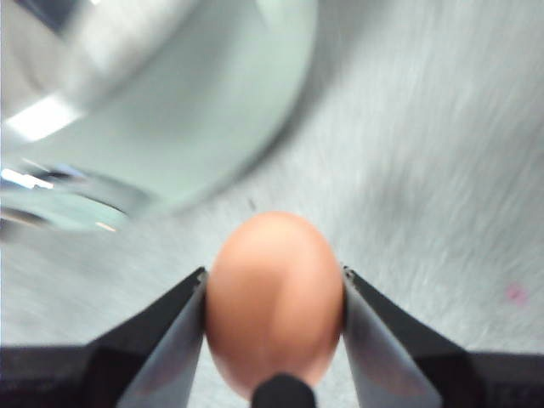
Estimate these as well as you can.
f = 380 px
Q: how far away is the spot at column 303, row 200 from the camera in this shot
A: 24.2 centimeters
Q: Depth of the egg near column 274, row 299 from the viewer?
A: 9.9 centimeters
Q: please estimate depth for the spot at column 141, row 77
A: 12.4 centimeters
